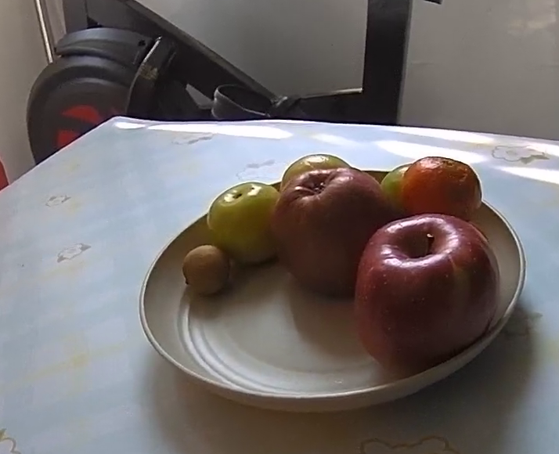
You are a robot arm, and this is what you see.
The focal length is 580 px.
ok so the red apple at 425,293 and the plate at 237,340, which one is further away from the camera in this shot
A) the plate
B) the red apple
A)
For the log: distance between the red apple at 425,293 and the plate at 237,340?
A) 8.9 inches
B) 4.5 inches
B)
Is the point at 311,59 less than 20 inches out from the lens?
A) Yes
B) No
B)
Distance of the point at 273,330 from the lens?
A) 23.4 inches
B) 5.7 inches
C) 2.8 inches
D) 11.6 inches
D)
Let me know the depth of the point at 284,370.
A) 5.0 inches
B) 7.3 inches
C) 10.5 inches
C)
Which is closest to the camera between the point at 428,74 and the point at 71,266?
A) the point at 428,74
B) the point at 71,266
B)
Who's farther from the camera here, the point at 450,402 or the point at 0,203?
A) the point at 450,402
B) the point at 0,203
B)
